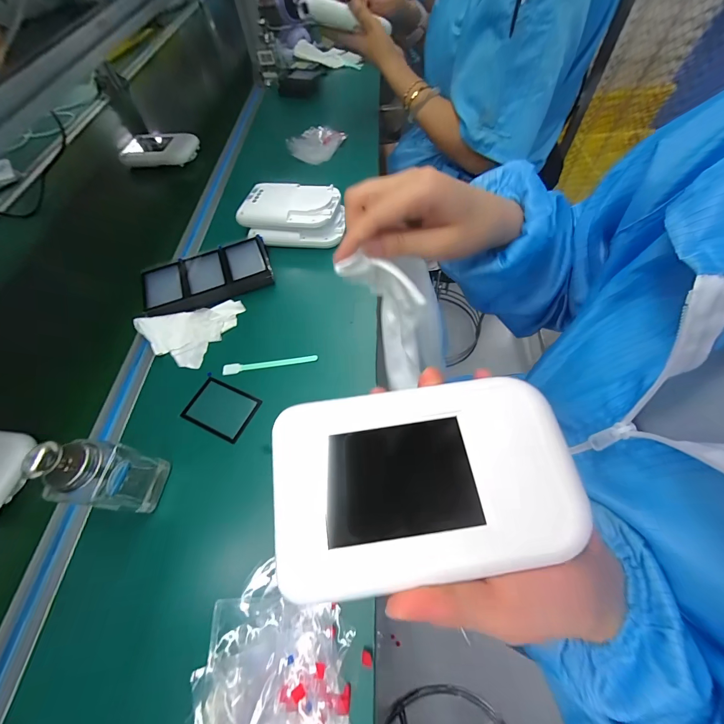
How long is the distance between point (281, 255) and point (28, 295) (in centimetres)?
53.0

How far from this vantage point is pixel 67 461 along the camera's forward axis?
0.872 feet

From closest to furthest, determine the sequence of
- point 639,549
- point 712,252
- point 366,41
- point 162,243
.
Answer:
point 712,252 < point 639,549 < point 366,41 < point 162,243

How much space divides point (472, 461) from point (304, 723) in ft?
0.837

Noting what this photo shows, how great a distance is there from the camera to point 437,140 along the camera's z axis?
612 millimetres

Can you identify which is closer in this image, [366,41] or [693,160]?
[693,160]

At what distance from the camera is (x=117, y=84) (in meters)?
0.858

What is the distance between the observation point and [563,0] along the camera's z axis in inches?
16.47

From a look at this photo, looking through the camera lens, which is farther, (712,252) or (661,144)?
(661,144)

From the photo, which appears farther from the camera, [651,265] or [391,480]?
[651,265]

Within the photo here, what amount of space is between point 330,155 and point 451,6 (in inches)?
11.68

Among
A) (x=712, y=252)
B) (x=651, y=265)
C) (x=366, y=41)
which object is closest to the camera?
(x=712, y=252)

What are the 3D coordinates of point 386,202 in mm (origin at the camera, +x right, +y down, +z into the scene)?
(17, -108, 219)

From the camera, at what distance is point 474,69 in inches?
19.39

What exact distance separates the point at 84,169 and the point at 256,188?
17.24 inches

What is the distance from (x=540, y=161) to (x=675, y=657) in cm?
77.7

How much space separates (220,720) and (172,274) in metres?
0.501

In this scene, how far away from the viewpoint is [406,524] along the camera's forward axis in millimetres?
154

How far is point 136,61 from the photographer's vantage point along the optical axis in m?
1.104

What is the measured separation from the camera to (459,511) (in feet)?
0.514

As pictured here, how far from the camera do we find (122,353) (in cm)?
74.3

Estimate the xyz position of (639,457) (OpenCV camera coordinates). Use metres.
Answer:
(0.169, 0.058, 0.195)

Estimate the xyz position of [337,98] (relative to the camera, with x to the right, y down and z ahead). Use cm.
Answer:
(-6.9, -72.7, 88.6)
